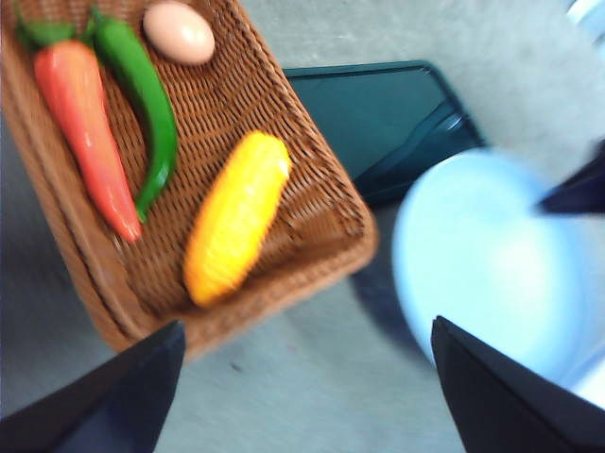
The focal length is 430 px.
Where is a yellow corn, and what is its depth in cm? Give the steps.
Location: (236, 216)
Endpoints: (199, 305), (268, 135)
Apparent size = √((268 - 199)² + (305 - 135)²) = 183 px
True size ≈ 13.4 cm
Depth = focal length · true size / apparent size = 430 · 13.4 / 183 = 31.5 cm
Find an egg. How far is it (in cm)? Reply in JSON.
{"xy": [181, 35], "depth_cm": 35.2}
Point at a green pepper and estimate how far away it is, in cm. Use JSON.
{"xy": [120, 51], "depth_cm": 32.3}
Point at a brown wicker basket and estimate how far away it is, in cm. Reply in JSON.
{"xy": [322, 236], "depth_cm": 33.7}
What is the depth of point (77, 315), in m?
0.275
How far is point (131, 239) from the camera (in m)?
0.281
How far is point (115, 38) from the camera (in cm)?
32.5
